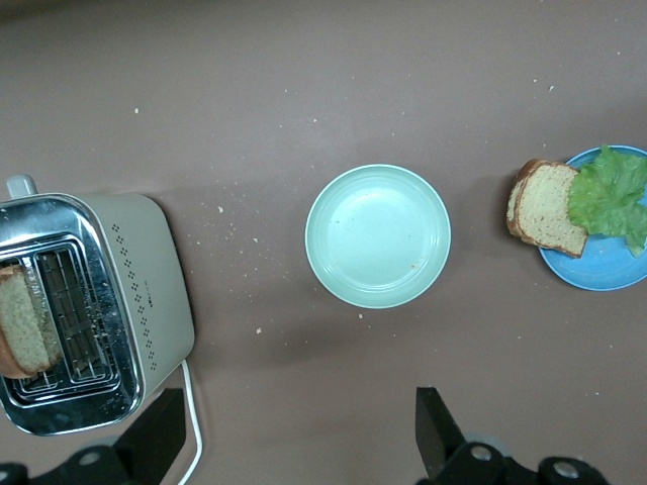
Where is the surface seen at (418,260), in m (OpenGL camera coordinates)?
(0.129, -0.019, -0.553)

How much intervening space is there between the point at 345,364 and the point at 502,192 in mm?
335

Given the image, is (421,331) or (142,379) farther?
(421,331)

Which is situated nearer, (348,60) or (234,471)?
(348,60)

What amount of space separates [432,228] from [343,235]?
0.123 metres

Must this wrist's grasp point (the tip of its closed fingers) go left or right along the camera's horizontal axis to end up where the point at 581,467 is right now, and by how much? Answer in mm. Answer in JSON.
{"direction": "right", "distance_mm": 72}

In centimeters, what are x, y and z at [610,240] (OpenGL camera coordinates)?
(40.0, 0.9, -54.8)

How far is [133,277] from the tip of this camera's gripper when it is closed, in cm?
32.8

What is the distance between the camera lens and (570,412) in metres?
0.586

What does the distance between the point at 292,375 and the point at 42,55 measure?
1.864 ft

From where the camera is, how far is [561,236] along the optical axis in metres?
0.510

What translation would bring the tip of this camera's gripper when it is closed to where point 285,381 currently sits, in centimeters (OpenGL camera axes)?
(-5.1, -13.9, -42.1)

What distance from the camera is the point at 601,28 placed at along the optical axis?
0.520m

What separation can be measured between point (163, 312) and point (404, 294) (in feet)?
1.043

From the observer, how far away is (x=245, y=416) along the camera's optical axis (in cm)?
59.3

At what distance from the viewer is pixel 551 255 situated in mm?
542

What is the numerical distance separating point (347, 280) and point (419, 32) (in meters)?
0.351

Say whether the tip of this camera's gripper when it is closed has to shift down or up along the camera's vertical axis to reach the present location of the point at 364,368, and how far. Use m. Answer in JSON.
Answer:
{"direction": "down", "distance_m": 0.118}

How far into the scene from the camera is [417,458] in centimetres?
59.7

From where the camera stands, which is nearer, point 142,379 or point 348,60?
point 142,379

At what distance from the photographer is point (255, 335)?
577mm

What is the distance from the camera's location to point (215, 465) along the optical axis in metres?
0.603

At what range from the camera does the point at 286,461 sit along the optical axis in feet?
1.970

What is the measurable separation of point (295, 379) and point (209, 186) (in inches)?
12.16

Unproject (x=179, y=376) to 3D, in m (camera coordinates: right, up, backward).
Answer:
(-0.220, -0.193, -0.582)
